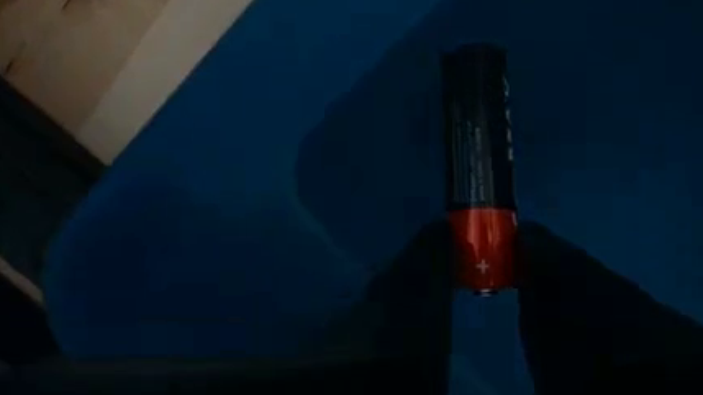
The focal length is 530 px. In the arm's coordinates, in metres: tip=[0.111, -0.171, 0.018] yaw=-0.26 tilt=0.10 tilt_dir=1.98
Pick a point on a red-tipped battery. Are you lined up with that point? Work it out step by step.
Red-tipped battery: pixel (479, 140)
Going straight down, the gripper lands at: (481, 248)
Error right in the picture ≈ -0.001 m
Error up in the picture ≈ 0.023 m
Picture right, in the arm's axes = (cos(yaw), sin(yaw)) = (cos(-0.26), sin(-0.26)) = (0.966, -0.257)
Picture up, in the arm's axes = (-sin(yaw), cos(yaw)) = (0.257, 0.966)
Move = error right × picture right + error up × picture up = -0.001 × (0.966, -0.257) + 0.023 × (0.257, 0.966) = (0.005, 0.022) m
New position = tip + move = (0.111, -0.171) + (0.005, 0.022) = (0.116, -0.149) m
Length of the move = √(0.005² + 0.022²) = 0.023 m
Lined up (within 0.02 m)? 0.023 ≥ 0.02, so no
